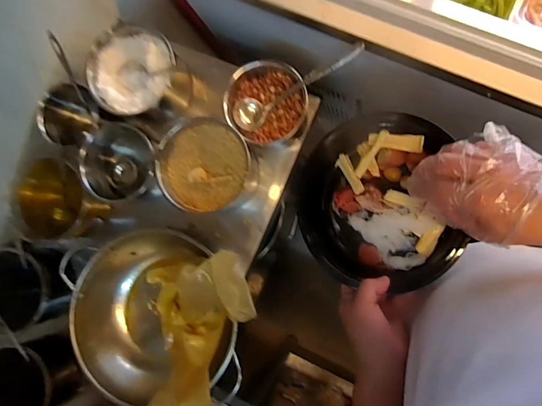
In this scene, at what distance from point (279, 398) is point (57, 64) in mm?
1194

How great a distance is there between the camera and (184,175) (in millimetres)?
777

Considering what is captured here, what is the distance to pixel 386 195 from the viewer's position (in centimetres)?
50.9

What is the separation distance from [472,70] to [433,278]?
393 millimetres

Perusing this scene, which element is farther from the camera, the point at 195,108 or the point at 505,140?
the point at 195,108

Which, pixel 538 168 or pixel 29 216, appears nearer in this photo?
pixel 538 168

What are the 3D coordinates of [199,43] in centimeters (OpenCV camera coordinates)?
(-19.2, -44.2, 108.3)

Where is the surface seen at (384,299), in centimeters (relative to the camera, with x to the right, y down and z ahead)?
(16.2, 13.7, 52.0)

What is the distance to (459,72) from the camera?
0.637 meters

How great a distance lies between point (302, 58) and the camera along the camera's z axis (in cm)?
85.6

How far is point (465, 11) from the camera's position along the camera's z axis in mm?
703

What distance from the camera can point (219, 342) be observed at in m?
0.753

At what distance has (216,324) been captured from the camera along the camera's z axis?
786 mm

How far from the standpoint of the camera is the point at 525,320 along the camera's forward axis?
324 millimetres

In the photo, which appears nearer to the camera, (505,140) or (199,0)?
(505,140)

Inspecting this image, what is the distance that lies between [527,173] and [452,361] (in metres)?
0.197

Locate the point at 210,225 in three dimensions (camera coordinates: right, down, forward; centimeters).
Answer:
(-12.7, 5.1, 84.5)

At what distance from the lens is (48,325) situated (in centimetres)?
87.1

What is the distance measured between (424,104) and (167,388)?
0.715m

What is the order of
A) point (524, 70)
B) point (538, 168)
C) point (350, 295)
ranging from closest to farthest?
point (538, 168) → point (350, 295) → point (524, 70)

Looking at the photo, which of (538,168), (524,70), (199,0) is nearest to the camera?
(538,168)

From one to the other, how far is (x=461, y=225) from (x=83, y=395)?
0.886 meters

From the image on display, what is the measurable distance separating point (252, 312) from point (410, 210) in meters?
0.345
